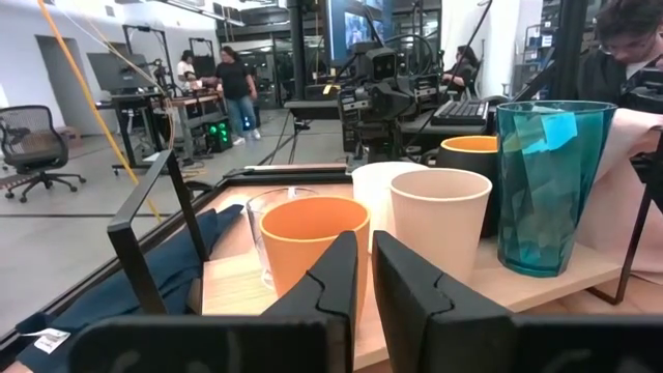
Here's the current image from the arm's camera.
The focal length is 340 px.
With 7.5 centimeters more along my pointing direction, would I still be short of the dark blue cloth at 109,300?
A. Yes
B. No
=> A
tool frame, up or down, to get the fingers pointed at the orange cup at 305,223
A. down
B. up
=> A
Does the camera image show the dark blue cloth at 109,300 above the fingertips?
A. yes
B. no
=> B
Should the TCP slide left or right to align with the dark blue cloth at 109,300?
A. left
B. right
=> A
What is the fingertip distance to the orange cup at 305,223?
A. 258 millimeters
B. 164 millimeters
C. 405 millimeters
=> B
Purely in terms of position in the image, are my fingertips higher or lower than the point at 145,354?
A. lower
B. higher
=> B
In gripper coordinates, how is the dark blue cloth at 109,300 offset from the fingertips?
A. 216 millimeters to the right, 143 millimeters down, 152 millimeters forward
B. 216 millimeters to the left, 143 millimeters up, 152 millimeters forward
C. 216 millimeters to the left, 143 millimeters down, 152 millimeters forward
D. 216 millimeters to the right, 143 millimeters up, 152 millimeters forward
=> C
